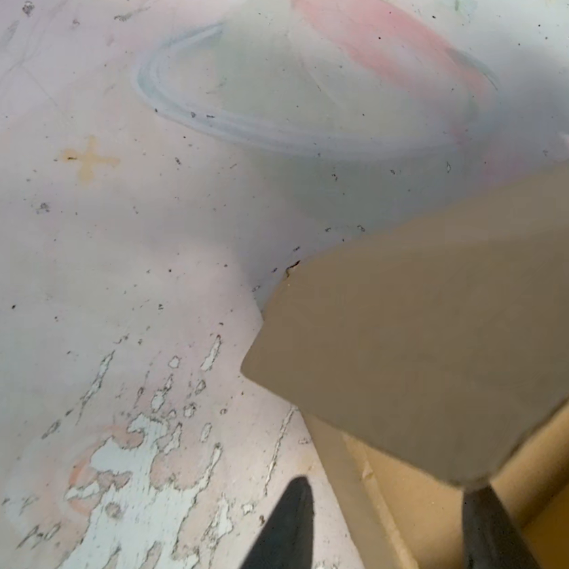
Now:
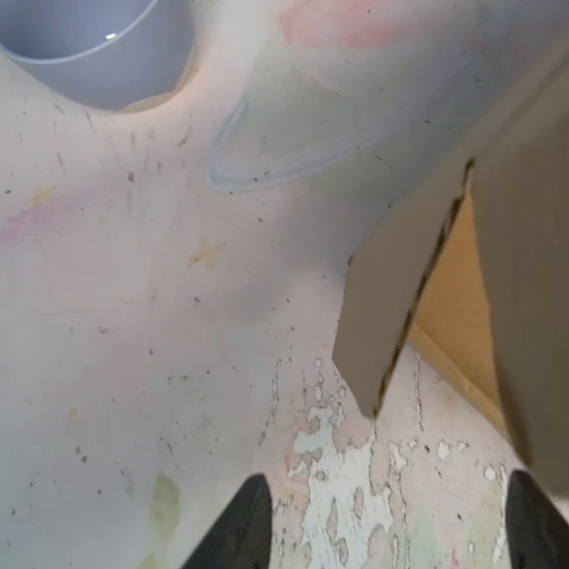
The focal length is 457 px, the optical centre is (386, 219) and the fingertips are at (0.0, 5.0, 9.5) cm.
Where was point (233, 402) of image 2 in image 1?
[32, 363]
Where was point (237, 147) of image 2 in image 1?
[187, 68]
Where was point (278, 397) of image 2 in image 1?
[101, 383]
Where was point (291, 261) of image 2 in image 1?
[194, 227]
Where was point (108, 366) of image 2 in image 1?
out of view
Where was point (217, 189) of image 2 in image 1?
[140, 95]
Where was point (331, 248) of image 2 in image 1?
[247, 238]
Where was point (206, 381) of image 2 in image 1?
[4, 319]
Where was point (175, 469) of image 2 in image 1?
out of view
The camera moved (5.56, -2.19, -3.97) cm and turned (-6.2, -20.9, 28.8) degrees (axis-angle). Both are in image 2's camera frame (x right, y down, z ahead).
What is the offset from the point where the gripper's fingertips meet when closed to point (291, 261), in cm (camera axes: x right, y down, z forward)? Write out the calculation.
Same point in image 1: (194, 227)
Lens distortion: small
Without the rotation = (194, 227) rotated by (6.2, 20.9, -28.8) degrees = (378, 225)
Parallax in x = 378 - 291 = 87 px
Pixels from centre = 378 - 386 = -8 px
Depth = (focal length * move right - pixels from centre * move ahead) / parallax = (457 * 5.56 - (-8) * (-3.97)) / 87 = (2540.92 - 31.76) / 87 = 2509.16 / 87 = 28.8 cm
Right of the camera ~ -6.0 cm
Down from the camera ~ 2.5 cm
Offset = (right, down, depth) - fingertips = (-6.0, 2.5, 28.8) - (0.0, 5.0, 9.5) = (-6.0, -2.5, 19.3) cm
Between the fingers? no
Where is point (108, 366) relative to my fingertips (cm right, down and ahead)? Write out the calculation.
Same point in image 1: out of view, so can't triangulate
Depth ~ 27.3 cm
Right of the camera ~ -16.6 cm
Down from the camera ~ 8.2 cm
Offset = (right, down, depth) - fingertips = (-16.6, 8.2, 27.3) - (0.0, 5.0, 9.5) = (-16.6, 3.2, 17.8) cm
Between the fingers? no
